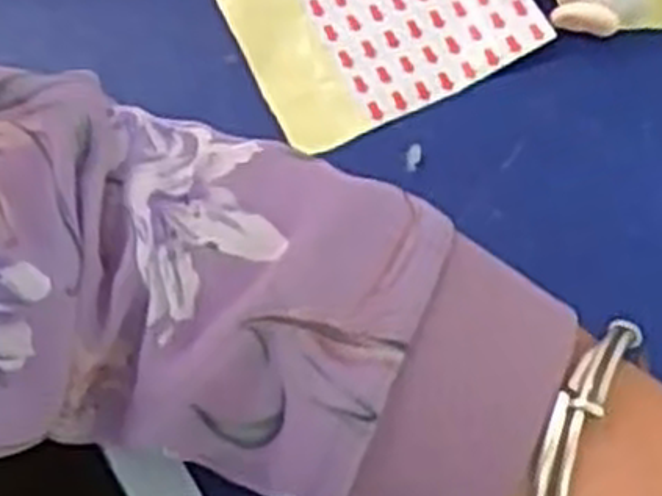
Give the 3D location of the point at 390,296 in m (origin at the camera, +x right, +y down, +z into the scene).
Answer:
(0.015, 0.012, 0.307)

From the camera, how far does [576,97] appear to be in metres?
0.402

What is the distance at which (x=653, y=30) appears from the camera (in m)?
0.412

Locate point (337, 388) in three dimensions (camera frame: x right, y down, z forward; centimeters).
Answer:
(0.2, 3.5, 30.0)

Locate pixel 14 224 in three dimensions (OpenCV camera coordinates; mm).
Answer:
(-78, -6, 294)

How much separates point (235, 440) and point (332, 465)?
0.029 meters

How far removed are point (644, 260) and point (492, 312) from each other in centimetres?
8.2

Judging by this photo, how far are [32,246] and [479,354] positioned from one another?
121mm

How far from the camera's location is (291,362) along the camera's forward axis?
0.998ft

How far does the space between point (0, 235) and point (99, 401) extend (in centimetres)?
7.2

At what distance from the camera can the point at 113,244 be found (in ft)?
1.010

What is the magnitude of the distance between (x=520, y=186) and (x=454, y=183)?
0.022 meters

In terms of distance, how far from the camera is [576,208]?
0.390 metres

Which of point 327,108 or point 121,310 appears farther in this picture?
point 327,108

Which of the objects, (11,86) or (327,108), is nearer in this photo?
(11,86)

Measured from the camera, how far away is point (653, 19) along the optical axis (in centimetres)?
41.1

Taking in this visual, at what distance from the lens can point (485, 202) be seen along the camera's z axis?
0.395m

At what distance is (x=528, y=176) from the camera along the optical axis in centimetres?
39.4

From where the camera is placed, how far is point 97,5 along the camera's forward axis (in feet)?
1.407

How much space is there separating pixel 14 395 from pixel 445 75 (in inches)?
7.33
